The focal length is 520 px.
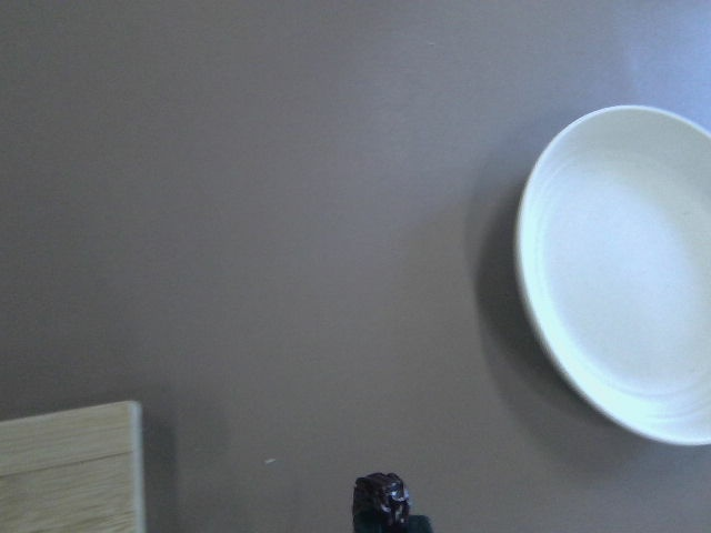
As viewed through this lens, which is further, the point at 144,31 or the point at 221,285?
the point at 144,31

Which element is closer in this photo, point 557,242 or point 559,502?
point 559,502

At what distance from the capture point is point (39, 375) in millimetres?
223

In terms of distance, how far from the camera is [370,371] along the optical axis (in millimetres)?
263

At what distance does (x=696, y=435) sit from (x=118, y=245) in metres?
0.317

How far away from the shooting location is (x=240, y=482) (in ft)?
0.765

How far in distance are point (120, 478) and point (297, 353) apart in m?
0.092

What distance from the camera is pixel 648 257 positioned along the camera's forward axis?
1.076 feet

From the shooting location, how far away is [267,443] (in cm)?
24.1

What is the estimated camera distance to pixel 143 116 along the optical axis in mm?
266

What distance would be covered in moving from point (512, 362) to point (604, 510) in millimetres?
93

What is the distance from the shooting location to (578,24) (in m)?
0.367

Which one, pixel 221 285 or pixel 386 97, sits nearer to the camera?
pixel 221 285

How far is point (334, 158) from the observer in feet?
0.947

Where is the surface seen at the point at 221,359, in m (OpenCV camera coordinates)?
(-0.064, 0.043, 0.245)

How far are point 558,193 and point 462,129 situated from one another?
0.070m

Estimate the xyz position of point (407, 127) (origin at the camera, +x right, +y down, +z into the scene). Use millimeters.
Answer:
(30, -85, 307)

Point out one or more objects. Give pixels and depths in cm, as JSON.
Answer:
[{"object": "red cherry", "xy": [380, 501], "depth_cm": 14.3}]
